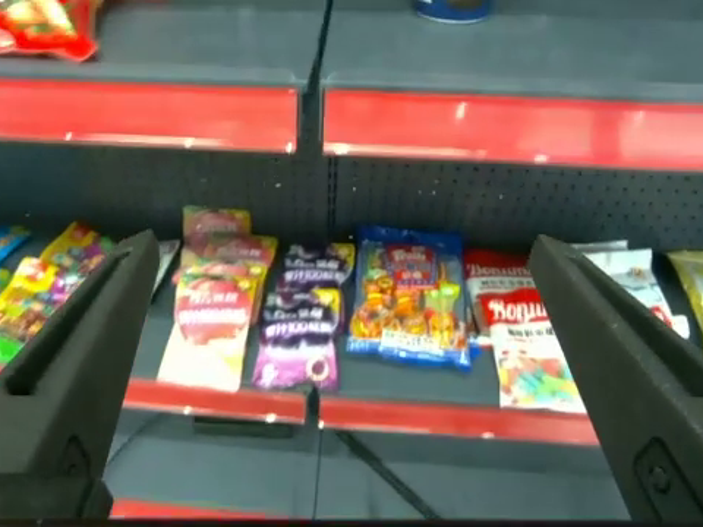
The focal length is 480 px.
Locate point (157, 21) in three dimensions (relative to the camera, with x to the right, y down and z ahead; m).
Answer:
(-0.163, -0.203, 0.391)

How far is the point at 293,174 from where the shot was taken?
0.704m

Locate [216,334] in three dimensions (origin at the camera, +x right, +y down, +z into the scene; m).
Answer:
(-0.180, 0.094, 0.621)

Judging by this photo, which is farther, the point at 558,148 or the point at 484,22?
the point at 484,22

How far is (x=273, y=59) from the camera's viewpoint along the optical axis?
33.8 centimetres

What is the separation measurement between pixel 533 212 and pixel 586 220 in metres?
0.082

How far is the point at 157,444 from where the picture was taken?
895mm

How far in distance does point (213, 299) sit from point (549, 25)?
0.486m

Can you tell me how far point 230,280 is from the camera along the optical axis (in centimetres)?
66.6

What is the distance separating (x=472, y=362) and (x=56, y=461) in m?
0.609

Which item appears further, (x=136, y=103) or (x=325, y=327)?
(x=325, y=327)

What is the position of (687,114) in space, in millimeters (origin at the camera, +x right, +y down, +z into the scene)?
(208, -93, 320)

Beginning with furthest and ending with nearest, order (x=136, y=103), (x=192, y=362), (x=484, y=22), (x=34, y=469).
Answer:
1. (x=192, y=362)
2. (x=484, y=22)
3. (x=136, y=103)
4. (x=34, y=469)

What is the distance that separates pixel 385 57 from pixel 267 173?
1.283 ft

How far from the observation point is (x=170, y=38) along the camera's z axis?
0.362 m

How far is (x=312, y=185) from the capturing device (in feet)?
2.355

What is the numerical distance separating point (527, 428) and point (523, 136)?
0.416 m

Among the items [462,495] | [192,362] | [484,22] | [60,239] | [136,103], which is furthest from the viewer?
[462,495]

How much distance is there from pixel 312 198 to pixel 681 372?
2.181 ft

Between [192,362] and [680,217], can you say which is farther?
[680,217]

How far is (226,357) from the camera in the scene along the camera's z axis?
608mm

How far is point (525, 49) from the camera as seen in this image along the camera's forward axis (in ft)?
1.194

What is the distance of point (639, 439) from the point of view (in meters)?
0.090
